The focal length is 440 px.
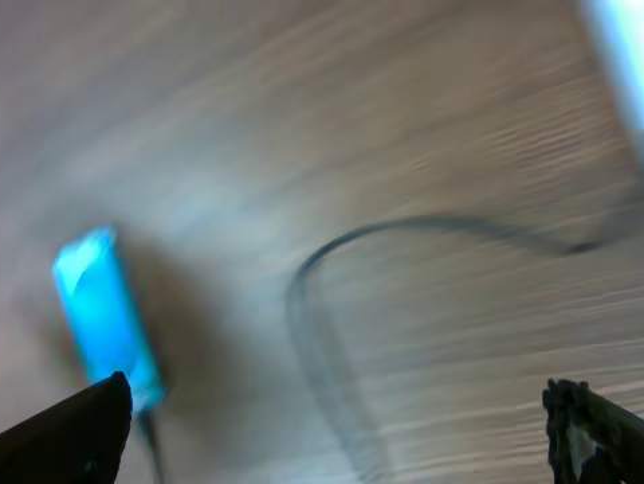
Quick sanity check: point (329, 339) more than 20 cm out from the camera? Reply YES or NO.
YES

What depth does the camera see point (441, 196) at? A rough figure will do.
That's 26 cm.

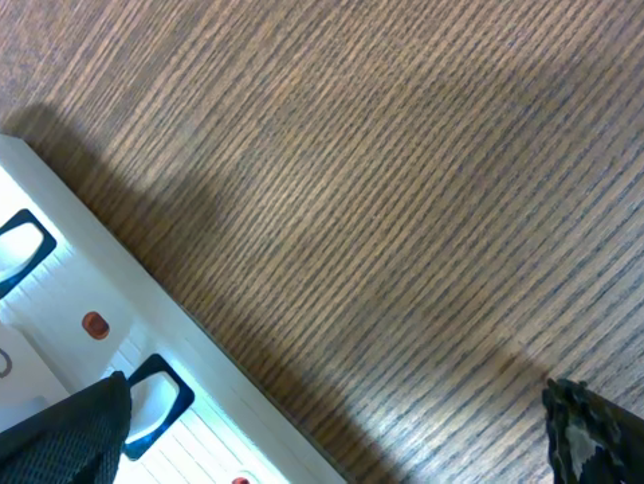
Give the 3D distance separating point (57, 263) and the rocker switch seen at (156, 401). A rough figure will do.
~4 cm

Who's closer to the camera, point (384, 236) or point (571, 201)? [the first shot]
Point (571, 201).

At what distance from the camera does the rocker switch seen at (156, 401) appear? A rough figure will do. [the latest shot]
About 10 cm from the camera.

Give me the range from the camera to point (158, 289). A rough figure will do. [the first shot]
It's about 34 cm away.

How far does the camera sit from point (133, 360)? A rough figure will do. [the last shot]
I'd say 11 cm.

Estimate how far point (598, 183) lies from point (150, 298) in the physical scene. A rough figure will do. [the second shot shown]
Estimated: 11 cm.

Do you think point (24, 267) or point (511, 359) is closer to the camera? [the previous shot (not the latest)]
Closer: point (511, 359)

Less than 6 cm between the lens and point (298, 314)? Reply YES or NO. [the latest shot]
NO

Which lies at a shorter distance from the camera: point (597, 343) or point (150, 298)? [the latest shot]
Point (597, 343) is nearer.

